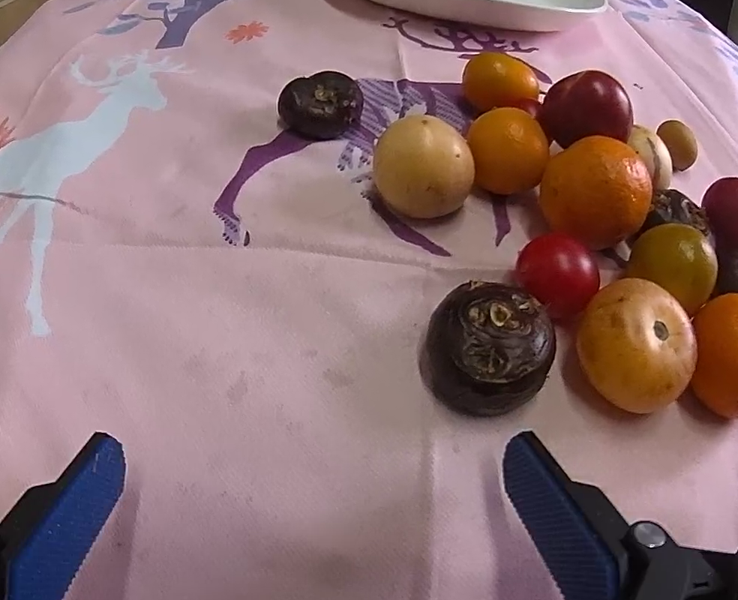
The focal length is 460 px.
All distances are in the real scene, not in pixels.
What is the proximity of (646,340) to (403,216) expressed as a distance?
10.5 centimetres

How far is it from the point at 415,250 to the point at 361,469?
8.3cm

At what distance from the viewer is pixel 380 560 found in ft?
0.359

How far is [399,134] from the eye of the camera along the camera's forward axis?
0.163 meters

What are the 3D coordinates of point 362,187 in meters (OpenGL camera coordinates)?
(-0.002, 0.048, -0.193)

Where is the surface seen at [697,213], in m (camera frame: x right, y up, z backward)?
(0.151, 0.039, -0.168)

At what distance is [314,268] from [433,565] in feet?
0.350

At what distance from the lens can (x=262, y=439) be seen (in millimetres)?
128

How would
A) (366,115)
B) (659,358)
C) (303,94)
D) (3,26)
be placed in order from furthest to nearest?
1. (3,26)
2. (366,115)
3. (303,94)
4. (659,358)

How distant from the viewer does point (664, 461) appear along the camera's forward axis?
0.410ft

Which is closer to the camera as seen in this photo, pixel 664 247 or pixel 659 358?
pixel 659 358

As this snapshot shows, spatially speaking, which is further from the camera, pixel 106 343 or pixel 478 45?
pixel 478 45

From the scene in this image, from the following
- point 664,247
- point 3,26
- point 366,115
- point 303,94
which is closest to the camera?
point 664,247

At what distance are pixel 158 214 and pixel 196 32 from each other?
8.17 inches

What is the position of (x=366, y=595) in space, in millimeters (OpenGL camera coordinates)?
(1, -77, -103)

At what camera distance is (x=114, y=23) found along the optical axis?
32.0 cm

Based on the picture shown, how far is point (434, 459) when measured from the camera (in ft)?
0.417

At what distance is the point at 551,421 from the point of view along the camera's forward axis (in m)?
0.135

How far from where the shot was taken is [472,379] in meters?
0.124

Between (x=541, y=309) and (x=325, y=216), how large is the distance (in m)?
0.091

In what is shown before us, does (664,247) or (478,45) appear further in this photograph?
(478,45)

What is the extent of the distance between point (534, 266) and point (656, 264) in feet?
0.164

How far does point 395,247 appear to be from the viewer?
0.171 m
